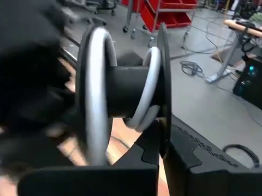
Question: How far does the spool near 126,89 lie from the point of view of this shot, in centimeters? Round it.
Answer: The spool near 126,89 sits about 10 centimeters away.

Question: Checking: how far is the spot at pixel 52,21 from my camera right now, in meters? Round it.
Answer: Estimated at 0.10 meters.

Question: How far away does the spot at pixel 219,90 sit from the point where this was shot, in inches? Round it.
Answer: Approximately 85 inches.

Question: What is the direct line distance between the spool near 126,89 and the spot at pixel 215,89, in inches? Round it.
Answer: Looks like 93 inches.

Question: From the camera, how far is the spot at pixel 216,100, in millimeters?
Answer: About 1962 millimeters from the camera.

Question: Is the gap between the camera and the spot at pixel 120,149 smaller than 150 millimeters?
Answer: No

